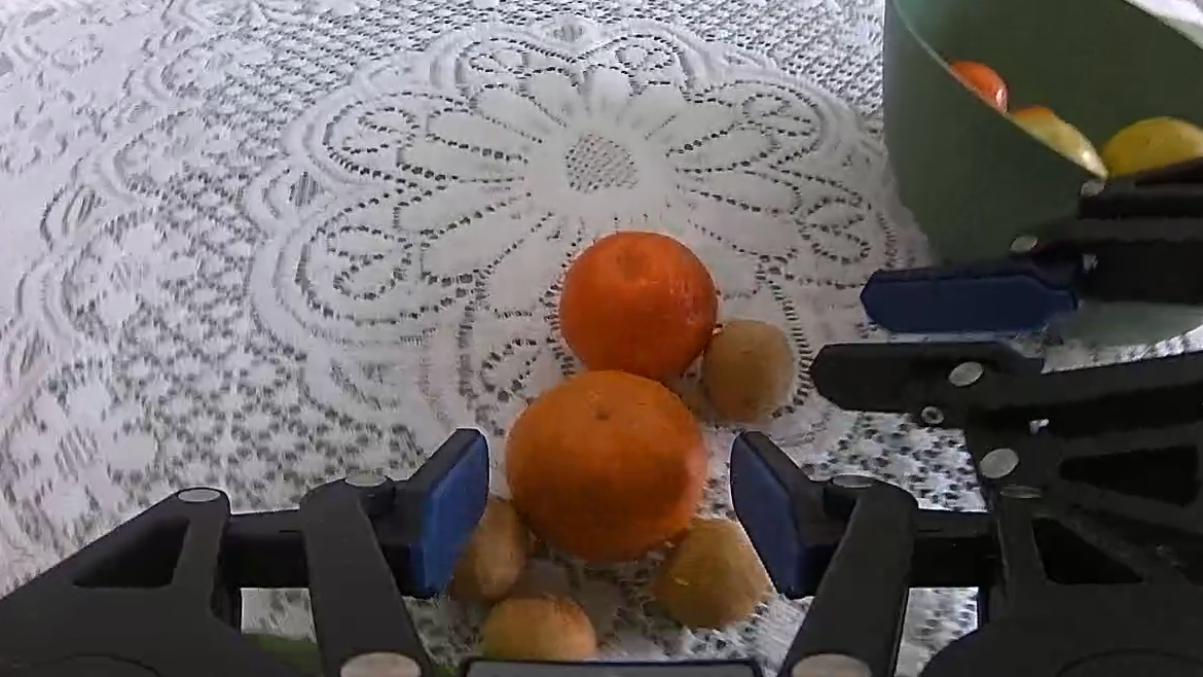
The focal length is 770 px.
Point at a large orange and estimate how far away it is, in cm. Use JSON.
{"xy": [607, 455], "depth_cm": 16.2}
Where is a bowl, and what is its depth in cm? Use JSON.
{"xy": [1069, 46], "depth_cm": 31.2}
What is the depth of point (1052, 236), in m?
0.165
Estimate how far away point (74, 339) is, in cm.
21.1
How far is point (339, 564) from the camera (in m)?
0.079
